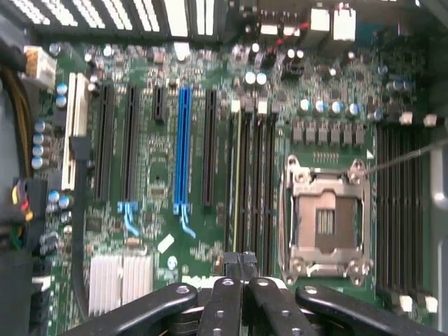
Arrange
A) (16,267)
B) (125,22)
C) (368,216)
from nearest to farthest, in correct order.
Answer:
(16,267) → (125,22) → (368,216)

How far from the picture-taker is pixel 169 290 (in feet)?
0.317

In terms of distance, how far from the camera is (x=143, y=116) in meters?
0.220

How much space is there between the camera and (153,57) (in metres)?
0.222

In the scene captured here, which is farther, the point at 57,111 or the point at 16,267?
the point at 57,111

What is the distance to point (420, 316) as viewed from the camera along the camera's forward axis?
8.83 inches

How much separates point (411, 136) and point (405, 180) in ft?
0.123

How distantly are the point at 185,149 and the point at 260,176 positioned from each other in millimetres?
63

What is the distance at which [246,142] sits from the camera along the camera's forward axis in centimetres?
22.0

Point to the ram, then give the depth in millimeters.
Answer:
[237, 175], 219 millimeters

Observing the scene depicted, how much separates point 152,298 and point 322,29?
212 millimetres

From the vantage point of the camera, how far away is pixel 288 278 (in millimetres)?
220

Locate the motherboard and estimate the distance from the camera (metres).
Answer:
[158,168], 0.218 metres

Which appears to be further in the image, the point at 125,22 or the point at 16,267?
the point at 125,22

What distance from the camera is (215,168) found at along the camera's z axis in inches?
8.69

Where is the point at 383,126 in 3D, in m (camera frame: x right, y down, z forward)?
(0.130, -0.037, 0.223)

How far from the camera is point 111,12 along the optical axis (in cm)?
19.1

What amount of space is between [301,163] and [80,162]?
0.169 m

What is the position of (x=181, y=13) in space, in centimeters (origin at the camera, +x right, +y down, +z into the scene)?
(-2.9, -11.1, 19.1)
